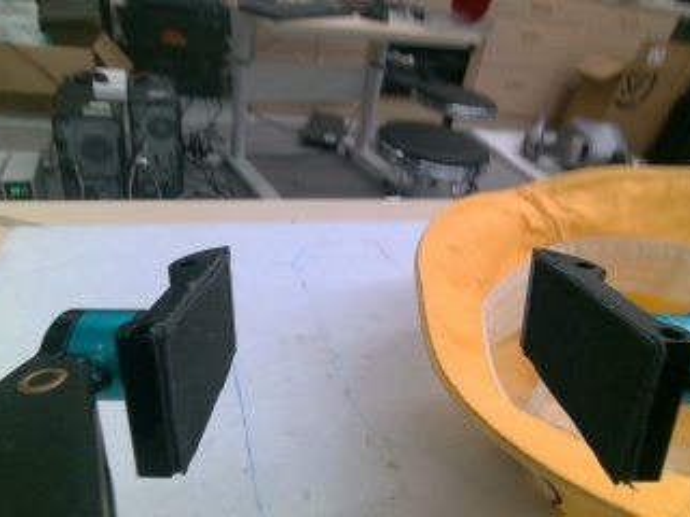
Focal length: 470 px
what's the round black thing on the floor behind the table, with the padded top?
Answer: that looks like a stool with a round black seat.
I need the depth offset of pixel (330, 115) relative to pixel (249, 248), please. Use cm.
Answer: 216.7 centimetres
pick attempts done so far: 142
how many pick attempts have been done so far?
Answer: 142 pick attempts have been done so far.
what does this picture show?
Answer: it shows a gripper's two black fingers over a white tabletop, with a yellow-orange fabric item on the right and a cluttered room behind.
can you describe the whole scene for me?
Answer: two black gripper fingers reach over a white surface with some faint blue lines on it, and a yellow-orange fabric item with a pale mesh-like inside sits on the right. behind the table there's a blurry room with a desk, black stools, cables on the floor, drawers and cardboard boxes.
